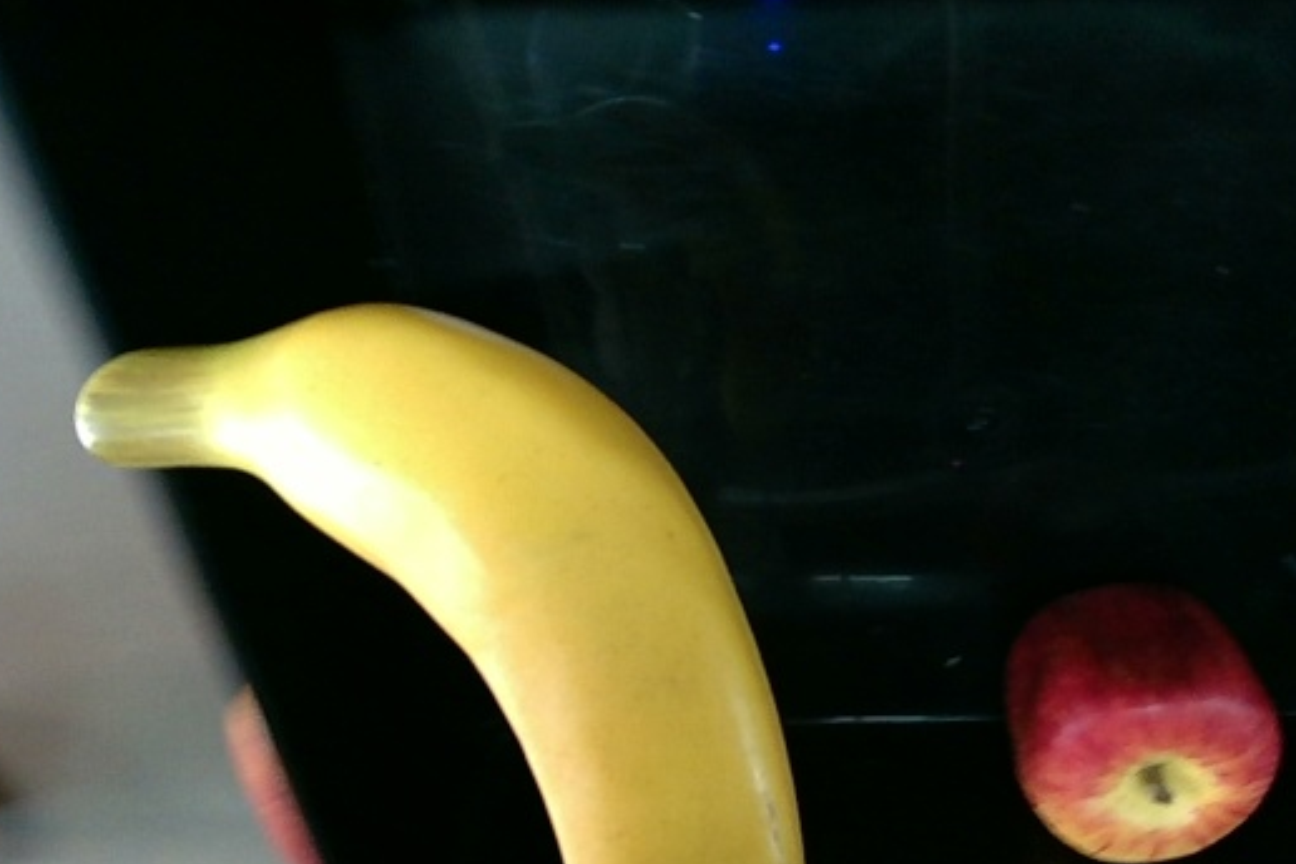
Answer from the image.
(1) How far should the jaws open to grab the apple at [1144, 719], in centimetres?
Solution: about 6.5 cm
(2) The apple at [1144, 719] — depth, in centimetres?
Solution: about 24.6 cm
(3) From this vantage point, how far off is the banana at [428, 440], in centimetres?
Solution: about 11.0 cm
